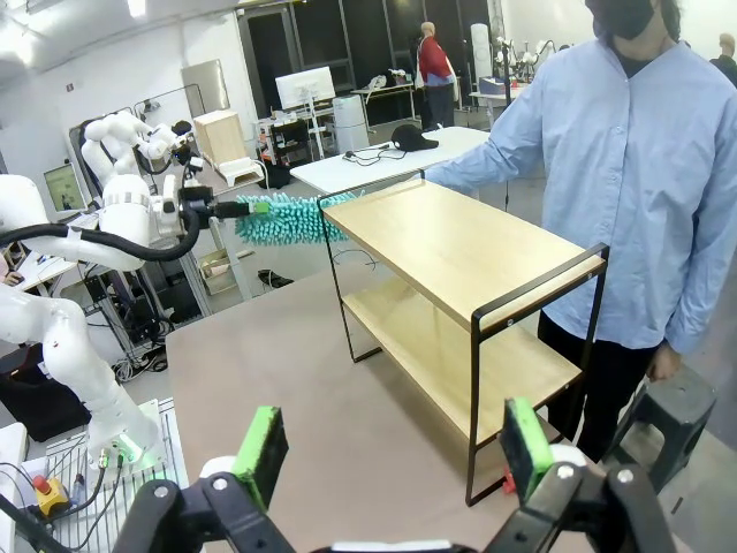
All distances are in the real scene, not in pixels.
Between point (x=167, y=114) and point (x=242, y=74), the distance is 1.2 m.
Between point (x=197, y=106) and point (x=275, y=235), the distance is 5.3 m.
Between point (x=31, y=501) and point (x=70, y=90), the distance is 5.7 m.
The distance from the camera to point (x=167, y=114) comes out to 5.0 m.
